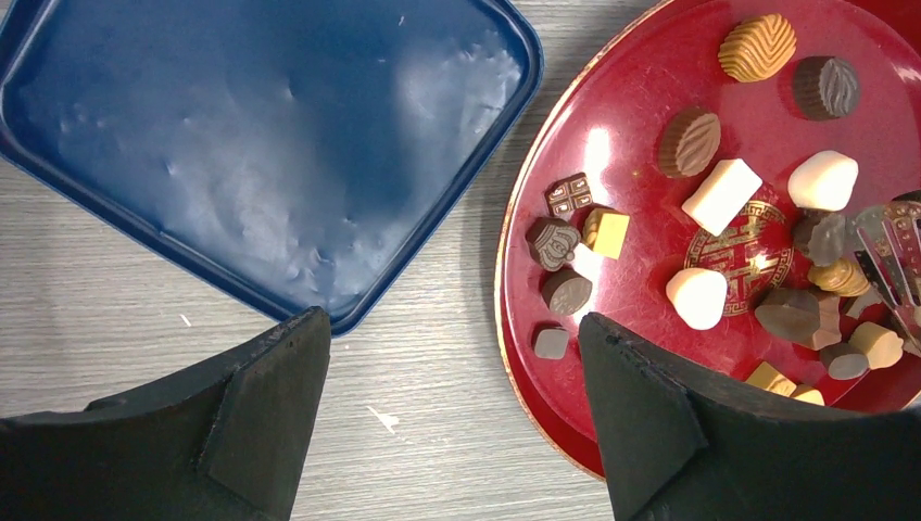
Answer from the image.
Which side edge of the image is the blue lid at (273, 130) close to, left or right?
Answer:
Left.
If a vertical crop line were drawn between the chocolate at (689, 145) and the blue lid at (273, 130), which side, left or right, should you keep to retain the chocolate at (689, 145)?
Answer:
Right.
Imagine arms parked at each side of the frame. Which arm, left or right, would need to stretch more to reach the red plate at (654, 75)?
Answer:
Left.
